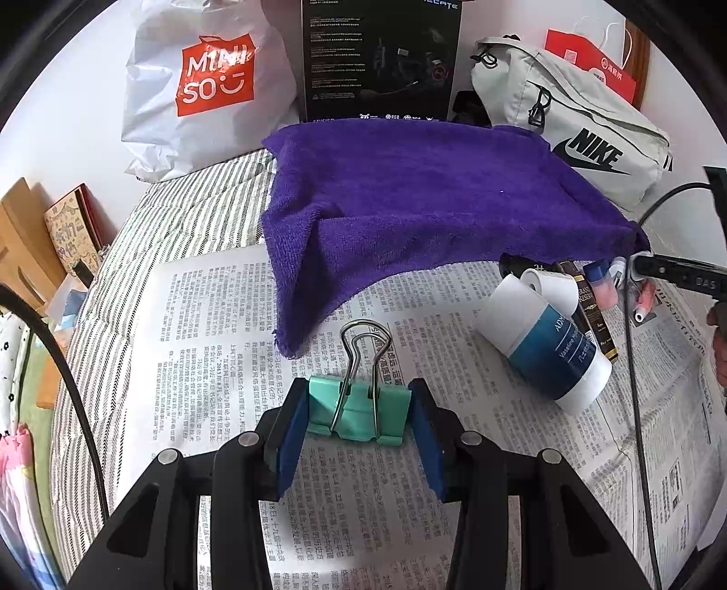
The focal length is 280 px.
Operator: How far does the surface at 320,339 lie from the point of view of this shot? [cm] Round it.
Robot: I'd estimate 14 cm.
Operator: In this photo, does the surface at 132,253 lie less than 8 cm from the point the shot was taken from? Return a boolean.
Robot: false
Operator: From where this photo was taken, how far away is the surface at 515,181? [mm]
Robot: The surface at 515,181 sits about 249 mm away.
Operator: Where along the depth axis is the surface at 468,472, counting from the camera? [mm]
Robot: Roughly 64 mm.
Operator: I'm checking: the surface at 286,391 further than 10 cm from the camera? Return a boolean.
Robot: true
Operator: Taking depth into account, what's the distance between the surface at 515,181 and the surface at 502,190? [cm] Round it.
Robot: Roughly 4 cm.
